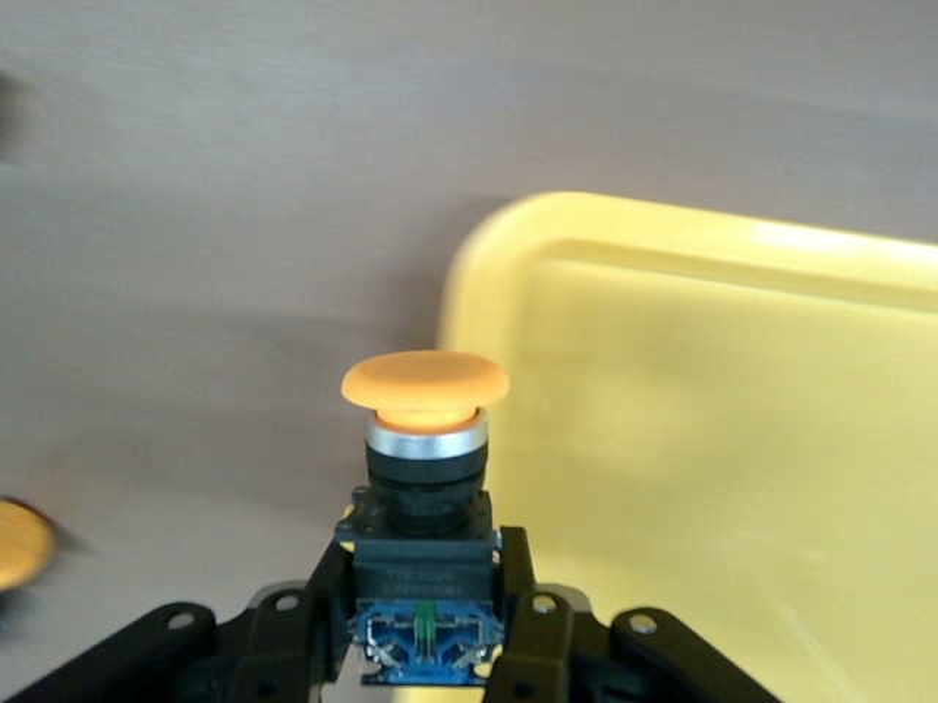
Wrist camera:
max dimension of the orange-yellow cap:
4.0 cm
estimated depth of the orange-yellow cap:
13.2 cm
